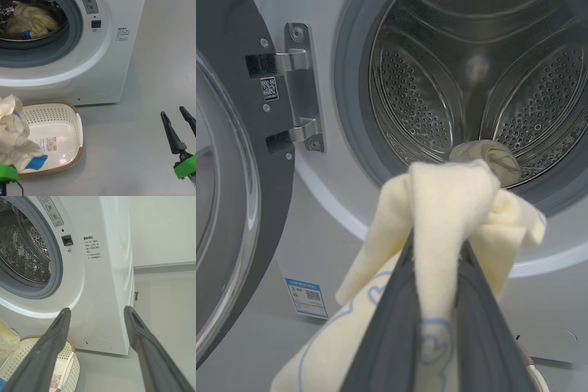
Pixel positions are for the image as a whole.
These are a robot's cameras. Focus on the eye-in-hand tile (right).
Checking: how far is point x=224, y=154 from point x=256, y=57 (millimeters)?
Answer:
Close to 85mm.
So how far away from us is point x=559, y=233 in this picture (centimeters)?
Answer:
The camera is 31.2cm from point x=559, y=233.
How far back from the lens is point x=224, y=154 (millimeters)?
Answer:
I'd estimate 245mm.
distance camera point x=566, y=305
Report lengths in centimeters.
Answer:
35.8cm or so.
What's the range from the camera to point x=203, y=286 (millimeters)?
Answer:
Somewhere near 266mm.
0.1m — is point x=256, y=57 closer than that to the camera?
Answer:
No.
